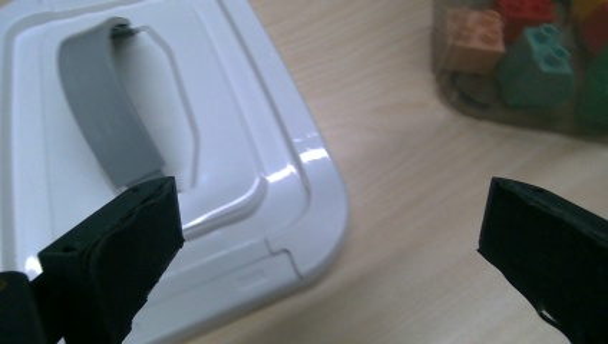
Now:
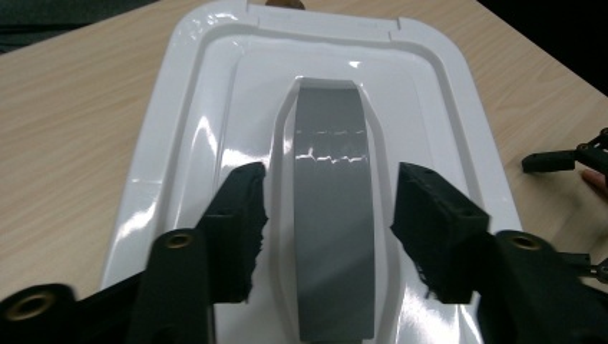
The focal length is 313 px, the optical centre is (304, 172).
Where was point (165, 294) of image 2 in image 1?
on the gripper
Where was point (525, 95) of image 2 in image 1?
out of view
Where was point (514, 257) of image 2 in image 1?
on the gripper
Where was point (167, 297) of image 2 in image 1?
on the gripper
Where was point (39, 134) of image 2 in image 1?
out of view
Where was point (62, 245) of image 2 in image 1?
out of view
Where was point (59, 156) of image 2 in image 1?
out of view
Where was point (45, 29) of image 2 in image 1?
out of view
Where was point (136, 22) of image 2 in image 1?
out of view
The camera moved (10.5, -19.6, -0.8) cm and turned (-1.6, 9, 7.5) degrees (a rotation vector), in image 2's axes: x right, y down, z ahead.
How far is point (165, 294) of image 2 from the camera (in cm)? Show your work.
Match in image 1: it moves with the camera, so can't triangulate
Depth by eye ≈ 5.5 cm
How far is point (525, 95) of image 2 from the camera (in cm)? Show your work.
Match in image 1: out of view, so can't triangulate
Depth by eye ≈ 36.4 cm
